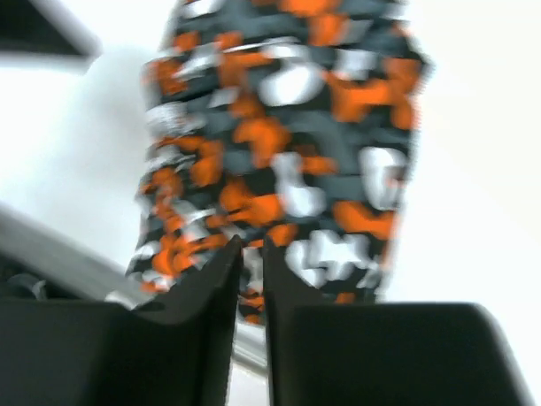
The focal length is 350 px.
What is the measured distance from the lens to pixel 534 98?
0.281 m

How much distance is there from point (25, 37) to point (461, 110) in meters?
0.323

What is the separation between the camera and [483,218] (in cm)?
29.6

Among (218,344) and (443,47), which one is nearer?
(218,344)

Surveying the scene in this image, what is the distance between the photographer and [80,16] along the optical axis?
39.2 centimetres

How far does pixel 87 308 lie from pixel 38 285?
488 mm

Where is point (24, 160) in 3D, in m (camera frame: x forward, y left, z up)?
(0.427, 0.309, 0.053)

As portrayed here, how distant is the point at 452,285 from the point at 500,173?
0.103 metres

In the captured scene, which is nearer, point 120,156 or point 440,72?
point 440,72

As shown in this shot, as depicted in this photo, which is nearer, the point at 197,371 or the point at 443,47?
the point at 197,371

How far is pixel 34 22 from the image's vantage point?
0.207 metres

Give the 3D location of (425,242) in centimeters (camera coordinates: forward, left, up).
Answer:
(30.9, -13.8, -3.6)

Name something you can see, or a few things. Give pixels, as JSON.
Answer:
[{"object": "shorts", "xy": [283, 138]}]

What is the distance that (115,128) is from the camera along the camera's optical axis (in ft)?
1.272

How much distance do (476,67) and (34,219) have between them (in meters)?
0.509

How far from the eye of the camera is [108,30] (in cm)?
38.3

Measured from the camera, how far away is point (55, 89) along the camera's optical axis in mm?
407

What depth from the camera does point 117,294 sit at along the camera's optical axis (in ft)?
1.320
